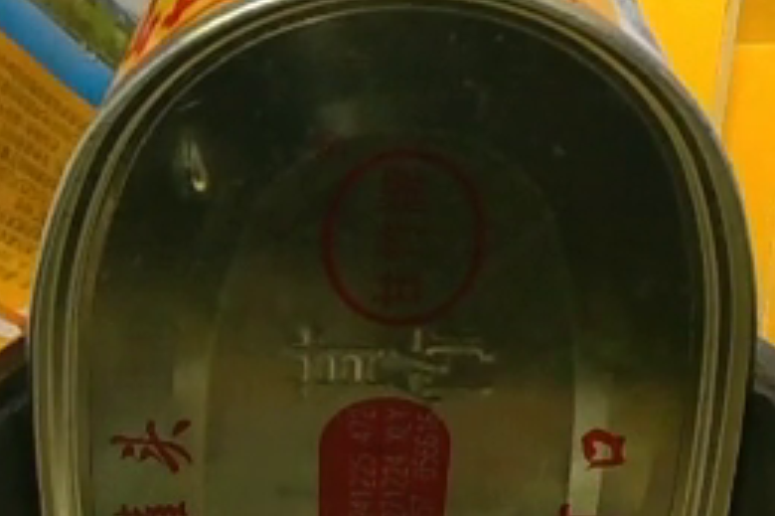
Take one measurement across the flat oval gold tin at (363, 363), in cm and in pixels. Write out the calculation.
Physical size ≈ 6.5 cm
Edges: (37, 363), (746, 363)
Apparent size = 746 - 37 = 709 px
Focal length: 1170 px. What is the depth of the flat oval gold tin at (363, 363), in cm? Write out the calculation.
Distance from the camera = focal length · physical size / apparent size = 1170 · 6.5 / 709 = 10.7 cm
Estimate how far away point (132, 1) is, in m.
0.225
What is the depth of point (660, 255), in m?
0.106
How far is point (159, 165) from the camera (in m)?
0.102
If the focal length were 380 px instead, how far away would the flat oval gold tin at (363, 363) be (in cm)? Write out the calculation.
Distance from the camera = focal length · physical size / apparent size = 380 · 6.5 / 709 = 3.5 cm
